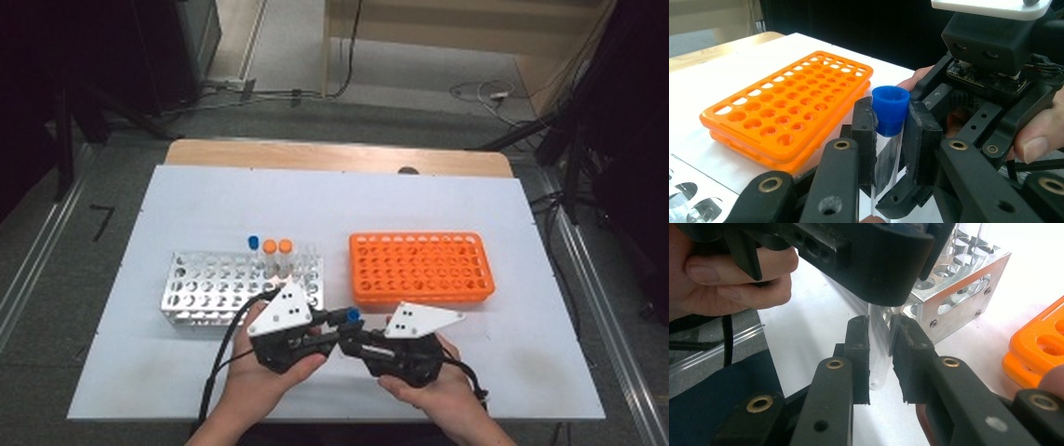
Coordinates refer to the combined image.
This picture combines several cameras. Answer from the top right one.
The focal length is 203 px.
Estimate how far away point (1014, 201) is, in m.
0.047
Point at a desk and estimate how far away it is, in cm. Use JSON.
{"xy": [725, 79], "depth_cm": 36.1}
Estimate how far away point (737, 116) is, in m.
0.232
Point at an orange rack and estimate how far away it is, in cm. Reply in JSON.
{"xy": [785, 112], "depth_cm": 24.5}
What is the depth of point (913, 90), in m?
0.155
